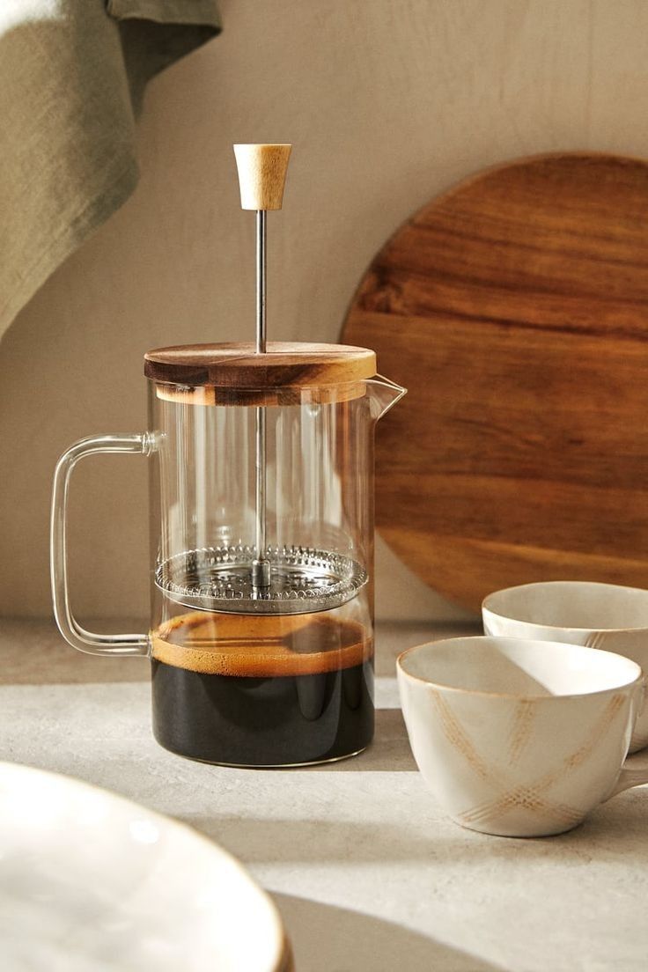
1. Distance of the glass handle at (62, 548) from the lens (centimetres)? A rough figure will do.
Approx. 86cm.
2. How far into the scene is the dark brewed coffee, counting from the camera (centimetres)? A rough figure will do.
Approx. 80cm.
3. What distance separates the glass french press from the camera (centimetres)? A rough figure will do.
Approx. 86cm.
